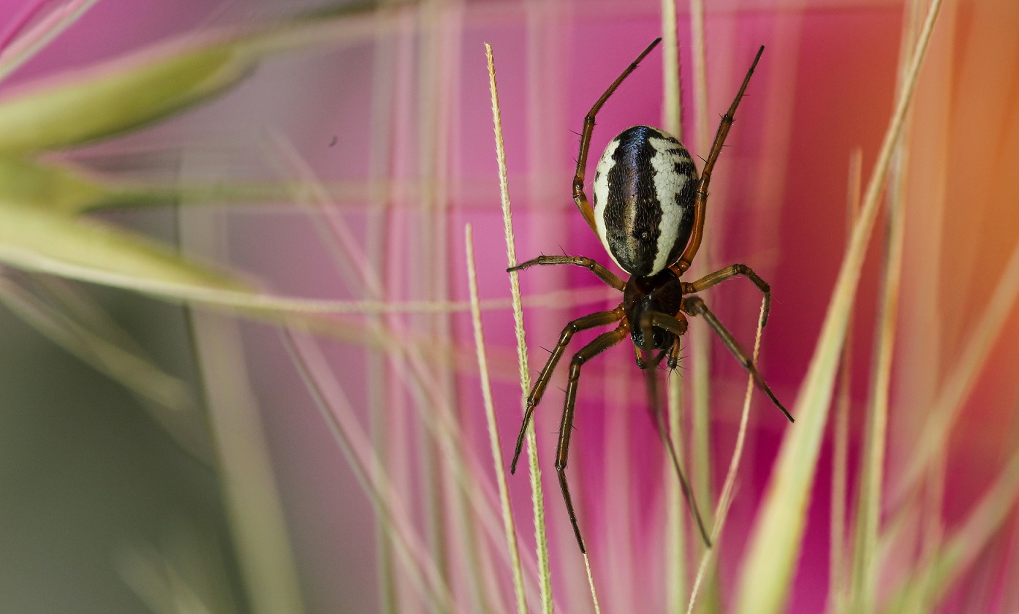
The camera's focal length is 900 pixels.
1. Judging by the image, how wide do you think the spider is?
approximately 0.8 centimetres
2. What is the true length of the spider, not its size in pixels?
approximately 1.6 centimetres
3. Report the depth value at the spider.
approximately 2.8 centimetres
